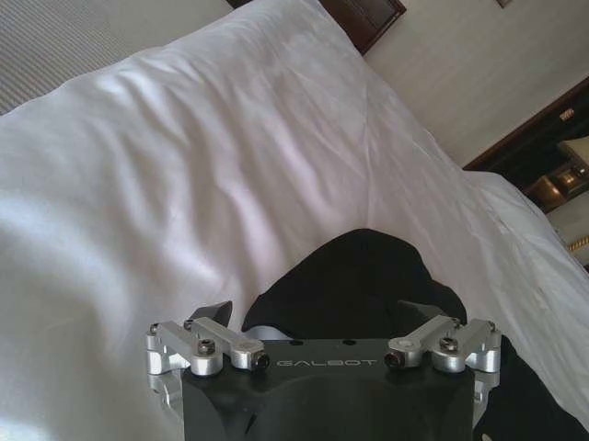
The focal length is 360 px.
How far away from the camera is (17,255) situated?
164 mm

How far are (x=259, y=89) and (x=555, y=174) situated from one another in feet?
8.171

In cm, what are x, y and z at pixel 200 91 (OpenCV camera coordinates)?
(-9.5, -13.3, 35.9)

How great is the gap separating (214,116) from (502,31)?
3.397 metres

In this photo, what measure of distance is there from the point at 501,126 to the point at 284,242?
366.4cm

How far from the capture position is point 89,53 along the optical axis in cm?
56.6

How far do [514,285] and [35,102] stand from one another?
0.907 meters

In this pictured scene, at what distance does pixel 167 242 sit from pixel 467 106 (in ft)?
11.772

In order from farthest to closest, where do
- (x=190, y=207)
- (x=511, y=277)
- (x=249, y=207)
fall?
(x=511, y=277)
(x=249, y=207)
(x=190, y=207)

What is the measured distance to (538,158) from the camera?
3.236m

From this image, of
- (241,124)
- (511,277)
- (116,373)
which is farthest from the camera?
(511,277)

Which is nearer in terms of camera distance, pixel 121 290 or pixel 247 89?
pixel 121 290

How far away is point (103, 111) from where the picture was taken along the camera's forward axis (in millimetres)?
257

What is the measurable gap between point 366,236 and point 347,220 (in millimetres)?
40

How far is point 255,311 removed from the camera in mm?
239

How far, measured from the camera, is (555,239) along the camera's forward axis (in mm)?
1278

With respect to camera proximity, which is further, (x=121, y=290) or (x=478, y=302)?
(x=478, y=302)

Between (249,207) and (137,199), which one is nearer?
(137,199)

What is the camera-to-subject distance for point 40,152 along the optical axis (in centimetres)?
20.2

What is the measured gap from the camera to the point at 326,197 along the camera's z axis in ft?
1.340

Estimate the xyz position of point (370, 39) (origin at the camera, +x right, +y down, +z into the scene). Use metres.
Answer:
(0.537, -1.347, 2.614)

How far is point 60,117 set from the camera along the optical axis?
0.232 meters

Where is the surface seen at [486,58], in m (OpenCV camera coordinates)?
(1.586, -1.399, 3.004)
